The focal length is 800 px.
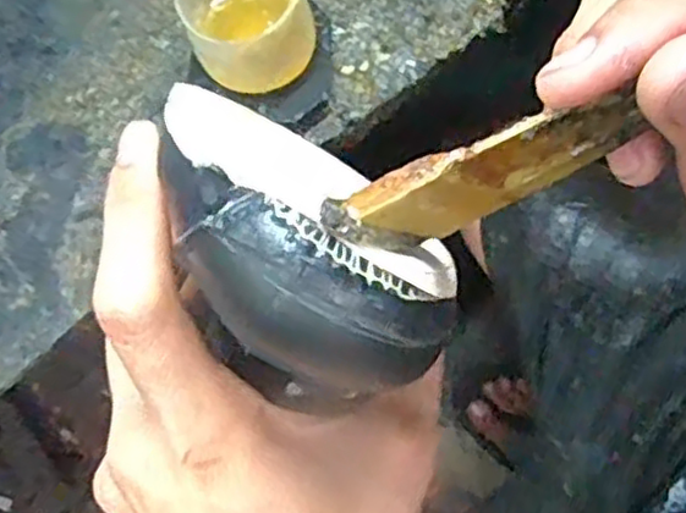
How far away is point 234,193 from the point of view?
17.4cm

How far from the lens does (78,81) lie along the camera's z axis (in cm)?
49.1

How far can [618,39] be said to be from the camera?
147 millimetres

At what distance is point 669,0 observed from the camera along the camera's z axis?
0.146 meters

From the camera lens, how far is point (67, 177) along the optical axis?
472mm

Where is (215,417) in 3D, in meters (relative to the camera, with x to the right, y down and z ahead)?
(-0.032, 0.041, 0.225)

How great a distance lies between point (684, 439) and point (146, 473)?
14.63 inches

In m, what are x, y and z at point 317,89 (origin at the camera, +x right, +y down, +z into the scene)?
(-0.014, -0.097, 0.458)

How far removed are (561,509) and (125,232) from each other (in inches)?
14.76

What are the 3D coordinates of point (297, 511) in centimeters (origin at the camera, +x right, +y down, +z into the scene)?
(-1.1, 6.8, 23.4)

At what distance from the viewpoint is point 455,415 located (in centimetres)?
52.8

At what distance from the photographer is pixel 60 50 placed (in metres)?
0.498

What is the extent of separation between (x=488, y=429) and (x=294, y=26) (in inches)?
11.05

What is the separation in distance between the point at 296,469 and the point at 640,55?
0.490ft

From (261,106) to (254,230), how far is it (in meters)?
0.294

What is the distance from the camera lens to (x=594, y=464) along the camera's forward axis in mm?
502

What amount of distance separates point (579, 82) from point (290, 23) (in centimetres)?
28.4

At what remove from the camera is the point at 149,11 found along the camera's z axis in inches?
19.64
